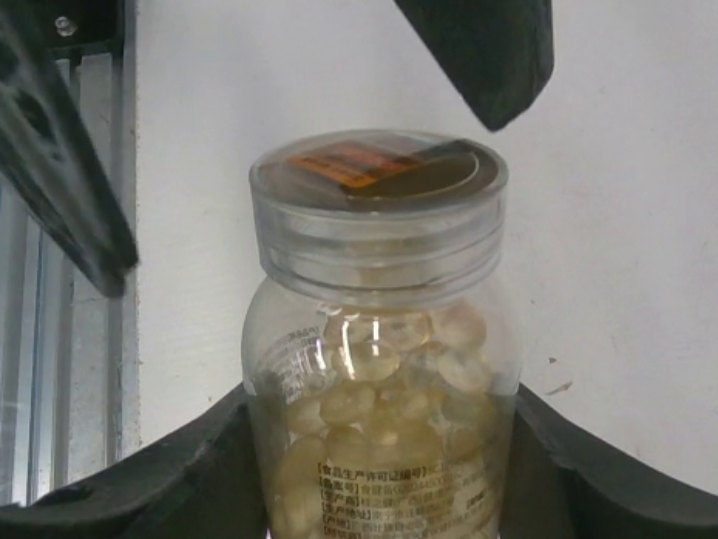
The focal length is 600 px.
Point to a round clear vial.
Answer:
[379, 402]

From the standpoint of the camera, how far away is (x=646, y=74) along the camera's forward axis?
39.2 centimetres

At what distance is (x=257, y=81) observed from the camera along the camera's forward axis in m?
0.416

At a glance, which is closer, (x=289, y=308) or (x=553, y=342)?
(x=289, y=308)

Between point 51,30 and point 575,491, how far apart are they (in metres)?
0.482

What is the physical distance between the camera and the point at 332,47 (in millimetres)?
422

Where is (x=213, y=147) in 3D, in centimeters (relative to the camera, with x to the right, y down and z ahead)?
(-9.3, -7.8, 39.8)

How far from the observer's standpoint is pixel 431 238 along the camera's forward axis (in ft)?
0.252

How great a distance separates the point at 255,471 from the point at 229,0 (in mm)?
409

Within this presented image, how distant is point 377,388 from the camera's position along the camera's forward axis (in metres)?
0.086

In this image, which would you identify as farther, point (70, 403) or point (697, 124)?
point (697, 124)

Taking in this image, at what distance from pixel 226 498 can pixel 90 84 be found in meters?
0.408

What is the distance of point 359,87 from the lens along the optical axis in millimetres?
406

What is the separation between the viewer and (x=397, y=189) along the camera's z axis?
84 millimetres

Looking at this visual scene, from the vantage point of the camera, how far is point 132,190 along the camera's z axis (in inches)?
15.55

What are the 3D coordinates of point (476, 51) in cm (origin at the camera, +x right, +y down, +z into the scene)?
(2.1, -3.9, 11.1)

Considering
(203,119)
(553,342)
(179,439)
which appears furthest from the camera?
(203,119)

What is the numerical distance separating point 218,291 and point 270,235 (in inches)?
11.18
